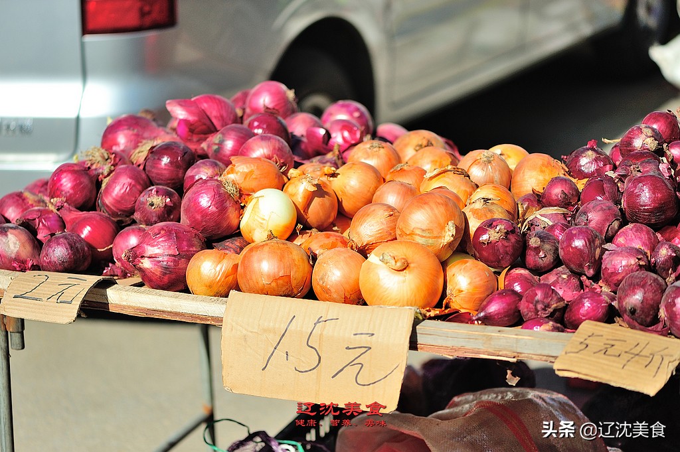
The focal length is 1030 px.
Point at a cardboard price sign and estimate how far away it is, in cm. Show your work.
Position in the image: (314, 349)
Endpoints: (222, 341), (405, 358)
Apparent size = √((405 - 222)² + (358 - 341)²) = 184 px
True size ≈ 17.6 cm
Distance = focal length · true size / apparent size = 1030 · 17.6 / 184 = 98.5 cm
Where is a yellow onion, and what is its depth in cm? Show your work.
Position in the image: (401, 276)
Endpoints: (359, 274), (443, 277)
Apparent size = √((443 - 359)² + (277 - 274)²) = 84 px
True size ≈ 8.3 cm
Distance = focal length · true size / apparent size = 1030 · 8.3 / 84 = 101.8 cm
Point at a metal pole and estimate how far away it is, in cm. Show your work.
Position in the image: (206, 377)
Endpoints: (202, 323), (214, 443)
Apparent size = √((214 - 202)² + (443 - 323)²) = 121 px
True size ≈ 17.7 cm
Distance = focal length · true size / apparent size = 1030 · 17.7 / 121 = 150.7 cm
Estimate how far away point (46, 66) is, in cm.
161.1
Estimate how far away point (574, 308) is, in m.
0.99
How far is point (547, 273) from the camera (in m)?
1.05
